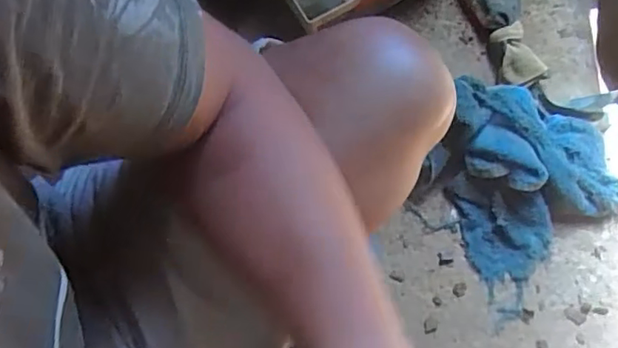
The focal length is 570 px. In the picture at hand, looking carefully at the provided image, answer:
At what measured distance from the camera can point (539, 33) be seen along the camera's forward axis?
30.22 inches

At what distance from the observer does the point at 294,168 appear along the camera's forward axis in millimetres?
339

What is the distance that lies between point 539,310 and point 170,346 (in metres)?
0.477

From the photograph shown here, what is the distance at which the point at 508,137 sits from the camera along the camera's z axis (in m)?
0.687

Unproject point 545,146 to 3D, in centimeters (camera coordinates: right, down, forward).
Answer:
(29.1, -3.4, 68.0)

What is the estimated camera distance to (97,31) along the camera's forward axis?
0.804 feet

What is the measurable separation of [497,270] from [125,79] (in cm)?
59.6

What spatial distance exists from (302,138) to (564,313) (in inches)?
20.81

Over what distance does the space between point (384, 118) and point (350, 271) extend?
0.102 metres

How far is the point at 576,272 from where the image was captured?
2.355ft

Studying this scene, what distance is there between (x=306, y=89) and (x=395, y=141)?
70 millimetres

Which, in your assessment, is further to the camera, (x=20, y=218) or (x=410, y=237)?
(x=410, y=237)

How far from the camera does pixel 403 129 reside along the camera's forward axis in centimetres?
37.5

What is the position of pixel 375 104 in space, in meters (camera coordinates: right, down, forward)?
(0.045, -0.047, 0.372)

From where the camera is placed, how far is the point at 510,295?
727 millimetres

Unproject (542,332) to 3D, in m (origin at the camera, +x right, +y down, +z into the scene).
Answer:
(0.291, 0.193, 0.713)

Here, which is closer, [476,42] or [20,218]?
[20,218]

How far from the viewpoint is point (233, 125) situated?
332mm

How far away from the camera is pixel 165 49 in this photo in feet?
0.908

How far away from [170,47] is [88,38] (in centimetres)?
4.5
